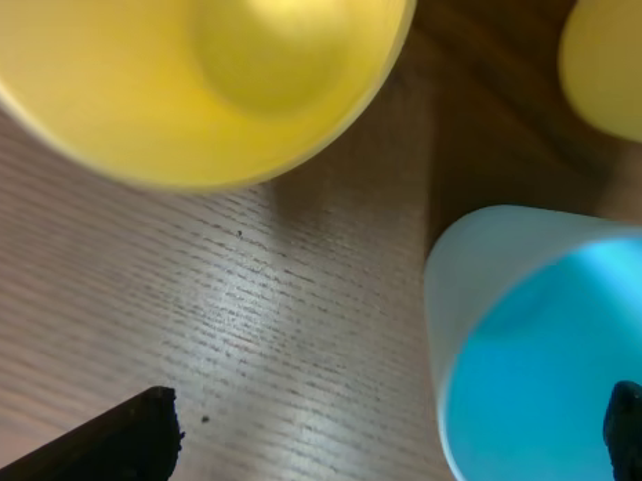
In the left-right direction, the yellow bowl located at <191, 94> is displaced from the claw by 5.6 centimetres left.
In the tool frame, the up-or-down offset from the tool line to the yellow bowl located at <191, 94> is 5.5 centimetres up.
